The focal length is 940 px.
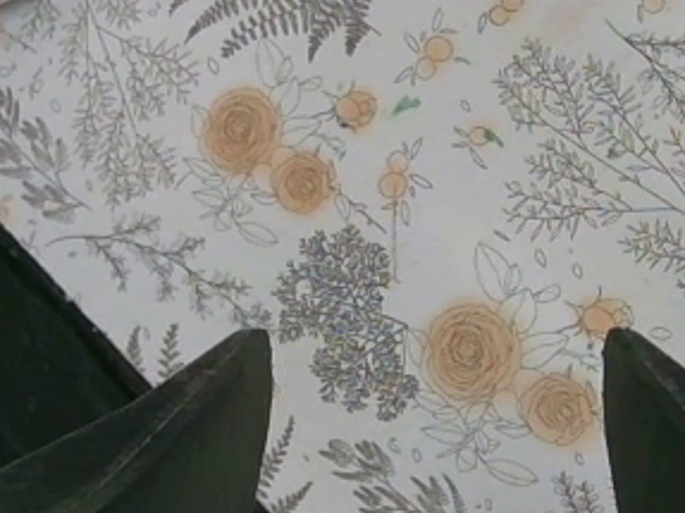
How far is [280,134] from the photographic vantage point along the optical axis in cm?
42.3

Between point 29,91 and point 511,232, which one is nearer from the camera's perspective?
point 511,232

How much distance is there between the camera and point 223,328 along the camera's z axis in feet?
1.389

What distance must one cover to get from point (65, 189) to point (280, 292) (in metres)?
0.129

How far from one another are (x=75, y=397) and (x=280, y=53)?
0.186 meters

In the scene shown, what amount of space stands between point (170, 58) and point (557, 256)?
21.0 cm

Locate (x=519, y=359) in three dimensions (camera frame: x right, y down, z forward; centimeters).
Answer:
(7.0, 4.0, 36.6)

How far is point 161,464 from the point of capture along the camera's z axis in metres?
0.095

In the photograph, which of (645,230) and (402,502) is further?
(402,502)

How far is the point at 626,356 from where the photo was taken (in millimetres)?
127

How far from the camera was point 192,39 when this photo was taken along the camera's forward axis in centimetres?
44.8

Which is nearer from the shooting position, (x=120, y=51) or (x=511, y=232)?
(x=511, y=232)

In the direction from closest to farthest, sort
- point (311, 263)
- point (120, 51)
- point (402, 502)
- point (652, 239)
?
point (652, 239), point (402, 502), point (311, 263), point (120, 51)

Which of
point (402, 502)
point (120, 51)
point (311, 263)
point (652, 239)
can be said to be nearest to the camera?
point (652, 239)

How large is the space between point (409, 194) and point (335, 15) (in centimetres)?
9.1

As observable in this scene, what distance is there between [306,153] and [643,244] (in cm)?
15.2

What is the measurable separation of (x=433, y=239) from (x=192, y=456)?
0.287 metres

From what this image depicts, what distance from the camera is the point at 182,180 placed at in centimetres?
44.2

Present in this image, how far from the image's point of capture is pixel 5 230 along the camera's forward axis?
19.08 inches

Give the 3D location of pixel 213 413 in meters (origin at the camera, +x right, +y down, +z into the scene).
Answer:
(-0.015, 0.019, 0.116)

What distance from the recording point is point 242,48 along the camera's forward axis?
43.6 cm

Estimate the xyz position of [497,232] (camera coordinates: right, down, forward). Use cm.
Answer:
(6.3, -1.0, 37.6)

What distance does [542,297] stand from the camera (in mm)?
365
